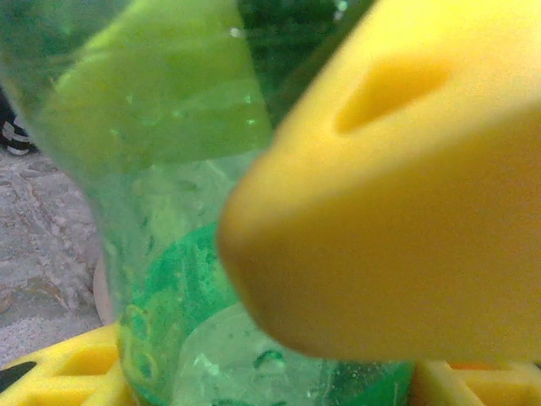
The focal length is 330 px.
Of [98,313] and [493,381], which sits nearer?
[493,381]

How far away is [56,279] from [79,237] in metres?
0.063

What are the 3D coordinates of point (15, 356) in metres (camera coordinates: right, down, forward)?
(-0.224, 0.132, 0.284)

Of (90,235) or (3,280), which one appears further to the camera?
(90,235)

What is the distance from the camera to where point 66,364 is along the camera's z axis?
0.211 feet

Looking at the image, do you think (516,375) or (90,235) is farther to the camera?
(90,235)

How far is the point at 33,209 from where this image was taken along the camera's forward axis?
38.3cm

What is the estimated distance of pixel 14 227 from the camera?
0.356 metres

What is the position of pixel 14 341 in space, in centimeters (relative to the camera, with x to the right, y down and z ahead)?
(-23.0, 12.2, 29.1)

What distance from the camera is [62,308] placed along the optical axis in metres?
0.333

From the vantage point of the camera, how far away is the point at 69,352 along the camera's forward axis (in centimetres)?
6.7

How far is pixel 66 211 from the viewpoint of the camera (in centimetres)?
40.7

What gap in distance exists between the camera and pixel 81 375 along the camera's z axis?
62 mm

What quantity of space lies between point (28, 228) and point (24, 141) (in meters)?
0.115

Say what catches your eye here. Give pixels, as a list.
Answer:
- bottle (169, 255)

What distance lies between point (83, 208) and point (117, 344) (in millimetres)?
415

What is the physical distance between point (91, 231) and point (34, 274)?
8.6 cm

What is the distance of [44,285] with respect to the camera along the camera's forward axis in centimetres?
33.6
